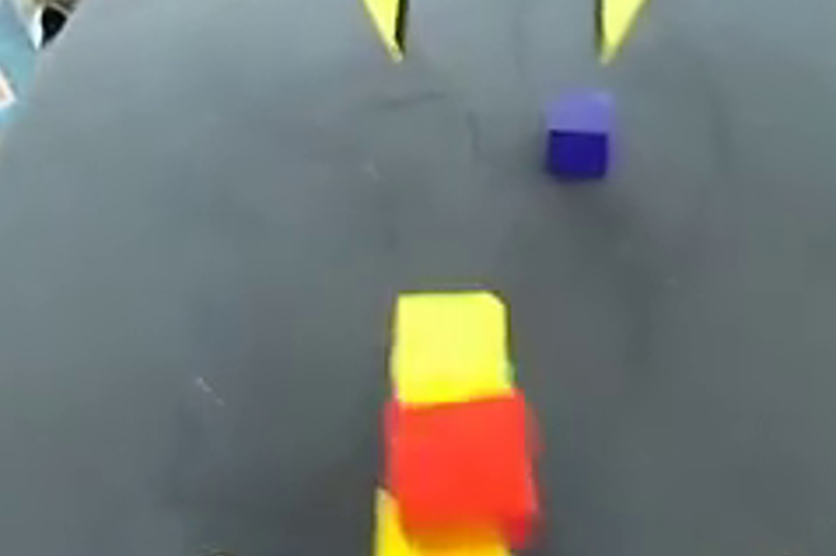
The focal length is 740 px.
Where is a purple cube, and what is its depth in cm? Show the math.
Pixel: (582, 117)
Edge pixels: (580, 92), (580, 180)
Size in the image = 180 − 92 = 88 px
Physical size ≈ 4.4 cm
Distance from the camera = focal length × physical size ÷ size in the image = 740 × 4.4 ÷ 88 = 37.0 cm
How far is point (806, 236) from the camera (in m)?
0.344
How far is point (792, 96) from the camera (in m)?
0.405
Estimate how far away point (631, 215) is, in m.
0.356
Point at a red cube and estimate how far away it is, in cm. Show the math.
Pixel: (456, 456)
Edge pixels: (386, 470), (533, 470)
Size in the image = 533 − 386 = 147 px
Physical size ≈ 3.2 cm
Distance from the camera = focal length × physical size ÷ size in the image = 740 × 3.2 ÷ 147 = 16.1 cm
